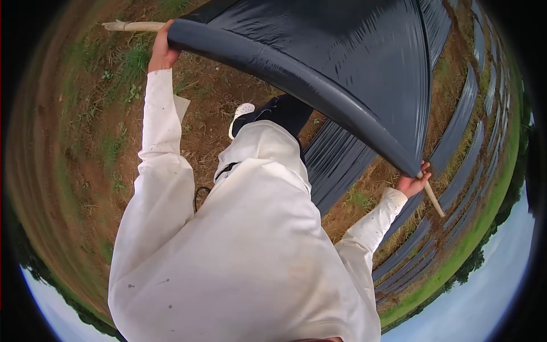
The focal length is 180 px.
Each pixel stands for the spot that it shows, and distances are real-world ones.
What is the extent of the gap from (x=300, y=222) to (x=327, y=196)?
124.5 centimetres

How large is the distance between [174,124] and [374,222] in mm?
561

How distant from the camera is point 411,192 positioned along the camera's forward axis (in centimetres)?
42.6

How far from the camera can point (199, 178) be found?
1452 millimetres

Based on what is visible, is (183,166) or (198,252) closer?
(198,252)

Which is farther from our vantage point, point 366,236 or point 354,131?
point 366,236

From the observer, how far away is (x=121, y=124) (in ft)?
3.606

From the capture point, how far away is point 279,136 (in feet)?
1.657

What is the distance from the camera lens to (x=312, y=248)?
0.805 ft

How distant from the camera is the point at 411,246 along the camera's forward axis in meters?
2.314

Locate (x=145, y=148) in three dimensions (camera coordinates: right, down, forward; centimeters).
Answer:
(-24.6, -4.8, 27.0)

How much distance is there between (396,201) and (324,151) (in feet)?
3.018

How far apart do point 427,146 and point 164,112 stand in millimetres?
2334

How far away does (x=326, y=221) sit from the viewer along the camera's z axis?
1.805 meters

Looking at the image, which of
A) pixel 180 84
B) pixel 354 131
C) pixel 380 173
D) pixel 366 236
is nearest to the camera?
pixel 354 131

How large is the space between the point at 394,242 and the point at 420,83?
2.561 metres

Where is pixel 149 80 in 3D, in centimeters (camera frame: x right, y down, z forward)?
(-26.0, -19.7, 26.3)

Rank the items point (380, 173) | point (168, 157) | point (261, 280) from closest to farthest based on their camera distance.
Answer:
point (261, 280)
point (168, 157)
point (380, 173)

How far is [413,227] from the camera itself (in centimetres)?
213.0

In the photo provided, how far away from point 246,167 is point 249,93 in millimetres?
987

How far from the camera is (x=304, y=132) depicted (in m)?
1.311

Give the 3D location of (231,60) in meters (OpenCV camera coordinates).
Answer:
(-0.081, -0.219, 0.282)

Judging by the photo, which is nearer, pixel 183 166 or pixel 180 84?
pixel 183 166
